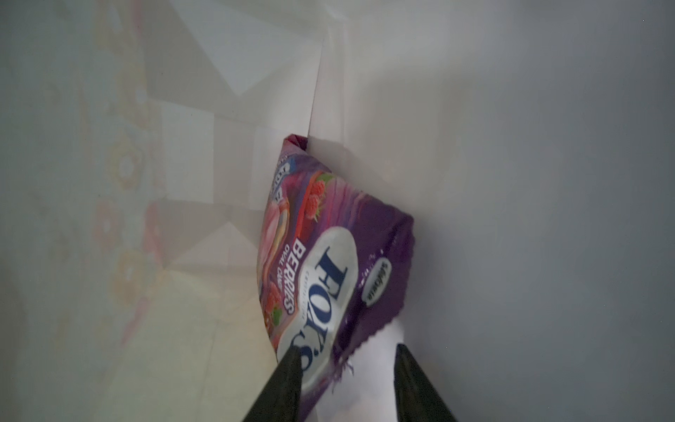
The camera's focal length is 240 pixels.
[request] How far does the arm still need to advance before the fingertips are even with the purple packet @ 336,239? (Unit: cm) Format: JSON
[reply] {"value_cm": 3.1}
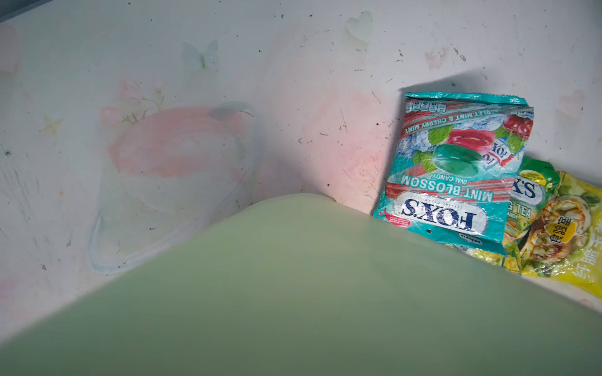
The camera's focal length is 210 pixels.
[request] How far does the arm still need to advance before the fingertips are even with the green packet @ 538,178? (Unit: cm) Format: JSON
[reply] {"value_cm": 17.8}
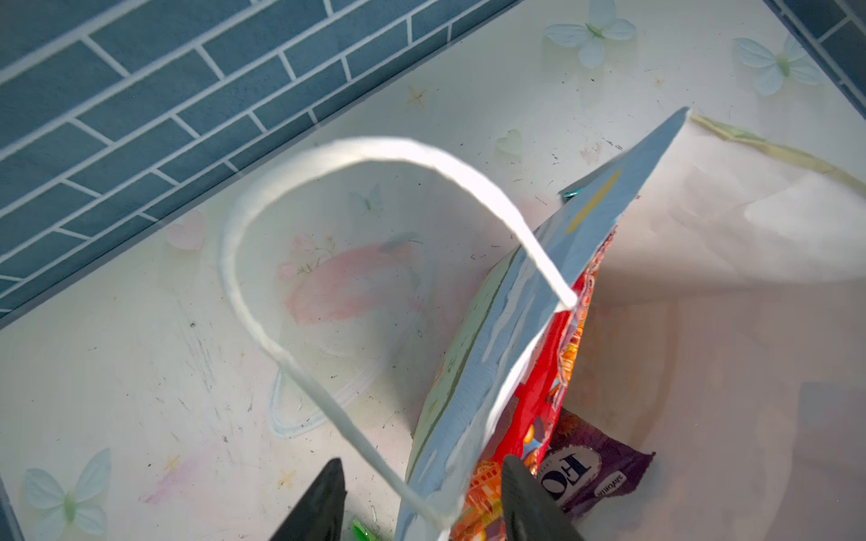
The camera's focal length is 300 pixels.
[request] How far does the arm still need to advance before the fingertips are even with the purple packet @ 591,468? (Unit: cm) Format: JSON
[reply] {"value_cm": 7.6}
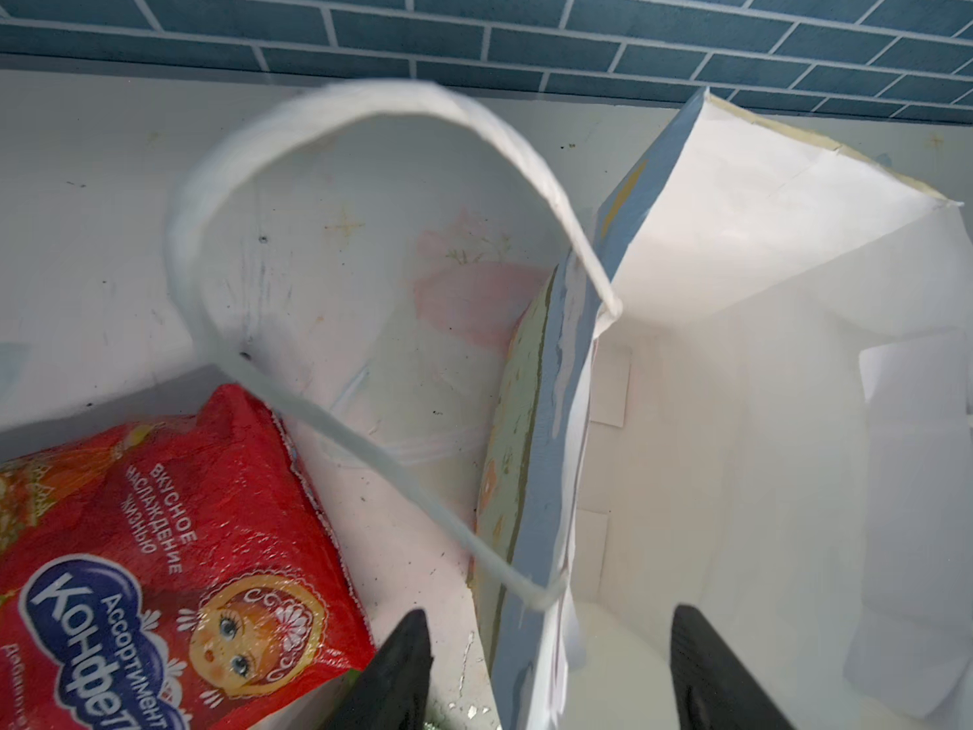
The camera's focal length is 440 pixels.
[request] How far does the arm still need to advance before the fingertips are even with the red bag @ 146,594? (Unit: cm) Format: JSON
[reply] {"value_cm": 10.5}
